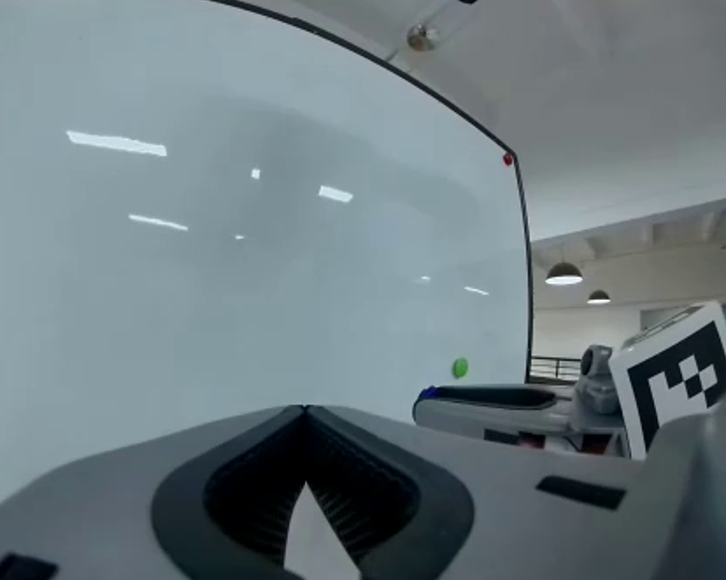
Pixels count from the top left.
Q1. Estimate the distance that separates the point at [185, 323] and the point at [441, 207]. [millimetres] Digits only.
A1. 386

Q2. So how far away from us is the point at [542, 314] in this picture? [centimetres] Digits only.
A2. 557.2

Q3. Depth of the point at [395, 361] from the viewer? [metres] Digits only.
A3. 0.334

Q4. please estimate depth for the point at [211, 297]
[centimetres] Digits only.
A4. 22.1

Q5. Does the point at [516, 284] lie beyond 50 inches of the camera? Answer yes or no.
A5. No

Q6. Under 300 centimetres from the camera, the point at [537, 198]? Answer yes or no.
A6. Yes

